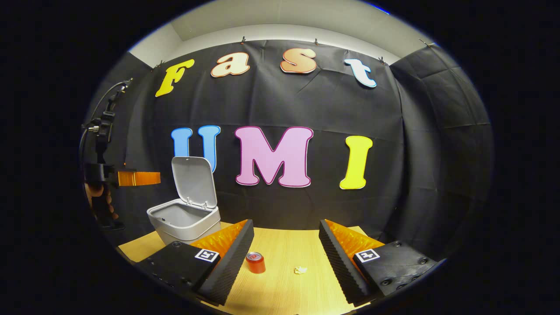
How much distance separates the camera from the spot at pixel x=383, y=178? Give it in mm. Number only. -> 628
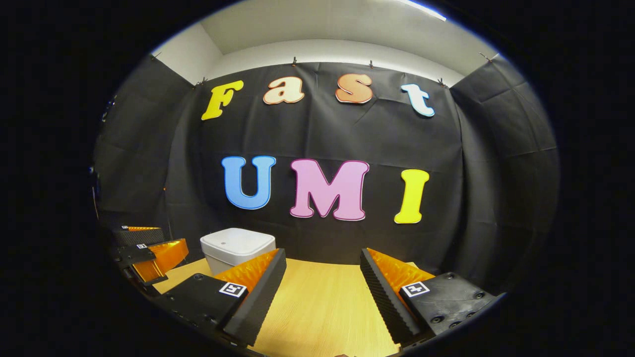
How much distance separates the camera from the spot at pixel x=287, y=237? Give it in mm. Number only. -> 759
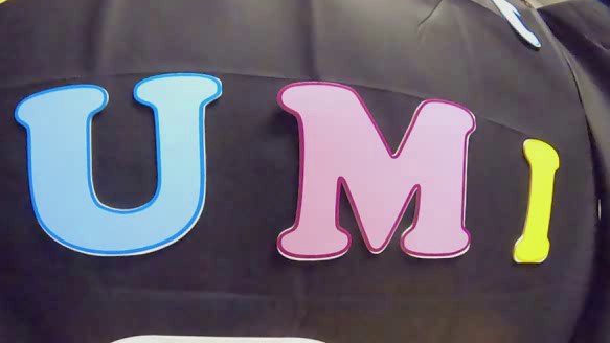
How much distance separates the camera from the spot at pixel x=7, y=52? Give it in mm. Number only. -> 377
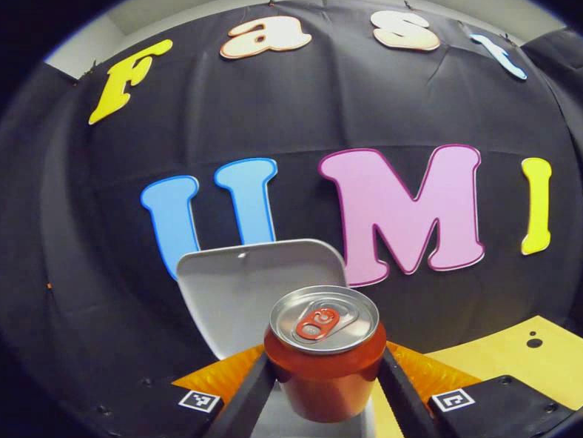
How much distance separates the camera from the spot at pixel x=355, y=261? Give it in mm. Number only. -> 452
